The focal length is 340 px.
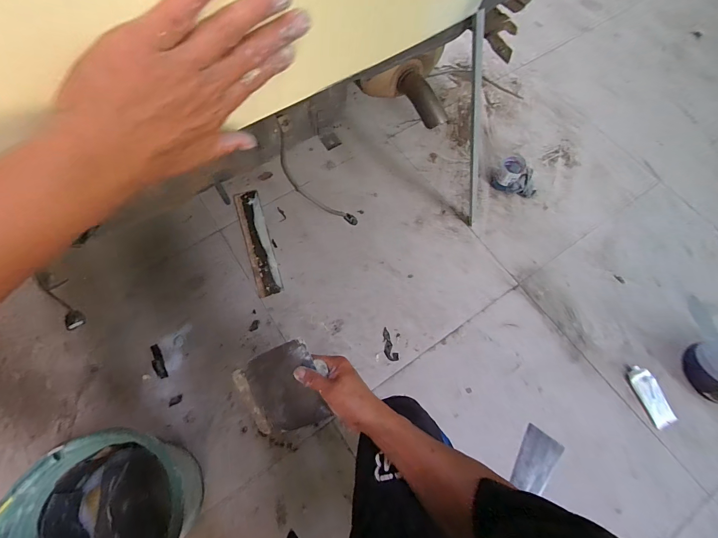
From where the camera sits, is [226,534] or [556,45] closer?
[226,534]

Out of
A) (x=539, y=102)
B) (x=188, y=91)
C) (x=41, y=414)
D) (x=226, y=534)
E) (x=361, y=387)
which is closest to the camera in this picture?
(x=188, y=91)

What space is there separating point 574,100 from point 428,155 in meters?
0.516

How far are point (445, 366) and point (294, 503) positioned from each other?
1.470 feet

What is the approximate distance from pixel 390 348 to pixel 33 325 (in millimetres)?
869

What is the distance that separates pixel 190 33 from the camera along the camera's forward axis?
20.3cm

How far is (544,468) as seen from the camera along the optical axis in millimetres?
755

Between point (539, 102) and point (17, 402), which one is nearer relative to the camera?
point (17, 402)

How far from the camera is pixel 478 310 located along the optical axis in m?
0.893

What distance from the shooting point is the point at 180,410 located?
0.783 meters

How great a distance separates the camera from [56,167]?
0.585 feet

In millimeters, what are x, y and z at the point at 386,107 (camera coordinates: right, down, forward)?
(89, -515, 1087)

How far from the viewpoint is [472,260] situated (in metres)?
0.921

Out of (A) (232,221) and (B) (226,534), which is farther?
(A) (232,221)

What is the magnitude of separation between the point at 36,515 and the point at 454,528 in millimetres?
701

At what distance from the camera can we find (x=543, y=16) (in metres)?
1.247

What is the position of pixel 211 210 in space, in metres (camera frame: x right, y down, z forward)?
(-0.421, -0.165, 0.972)

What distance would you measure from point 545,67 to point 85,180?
1.463 m

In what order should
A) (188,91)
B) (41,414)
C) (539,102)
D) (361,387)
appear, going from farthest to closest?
1. (539,102)
2. (41,414)
3. (361,387)
4. (188,91)

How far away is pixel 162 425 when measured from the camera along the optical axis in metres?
0.764

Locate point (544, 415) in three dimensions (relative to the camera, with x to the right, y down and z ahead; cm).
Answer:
(43.2, 34.0, 79.4)

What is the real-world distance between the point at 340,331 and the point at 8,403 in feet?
2.540

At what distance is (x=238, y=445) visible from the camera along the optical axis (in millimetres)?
762
